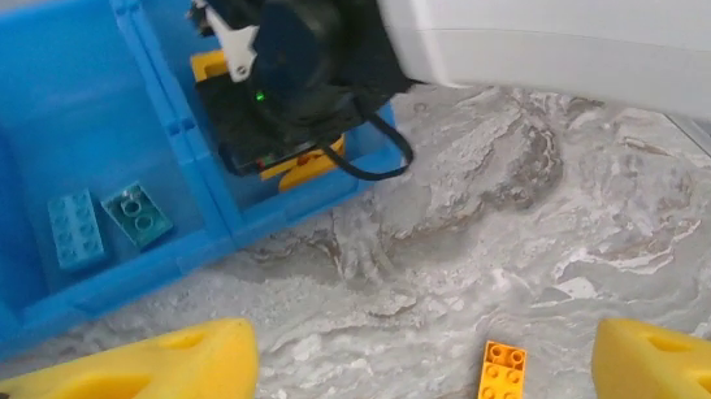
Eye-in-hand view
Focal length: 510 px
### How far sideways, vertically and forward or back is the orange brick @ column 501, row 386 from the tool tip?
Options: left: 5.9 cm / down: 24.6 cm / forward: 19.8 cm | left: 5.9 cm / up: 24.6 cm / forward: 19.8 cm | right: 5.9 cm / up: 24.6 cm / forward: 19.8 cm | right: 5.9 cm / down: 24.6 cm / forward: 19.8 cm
right: 5.9 cm / down: 24.6 cm / forward: 19.8 cm

